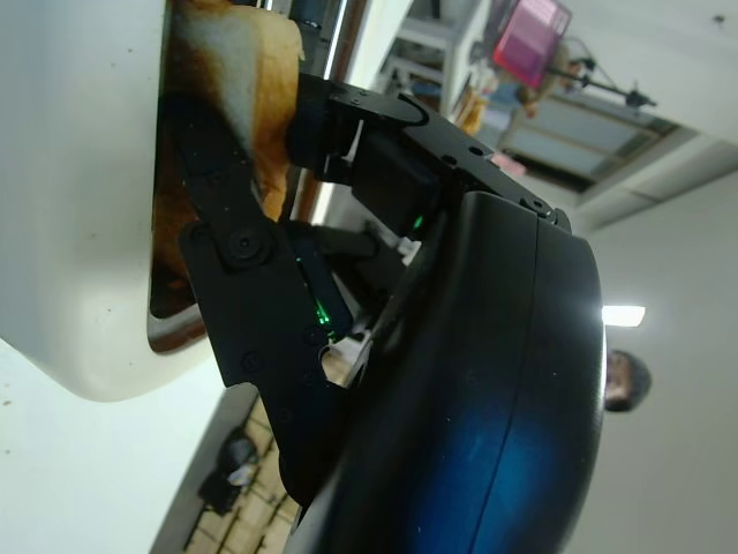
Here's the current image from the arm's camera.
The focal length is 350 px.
Question: From this vantage point, how far off is the point at (336, 405)?
Answer: It's about 69 mm away.

Question: What's the depth of the point at (679, 454) in this frame?
Answer: 2270 mm from the camera.

Question: Work out how far the point at (336, 405) is from the point at (558, 111).
Answer: Somewhere around 4331 mm.

Question: Which one is less deep in the scene, the point at (444, 441) or the point at (725, 284)?
Answer: It's the point at (444, 441).

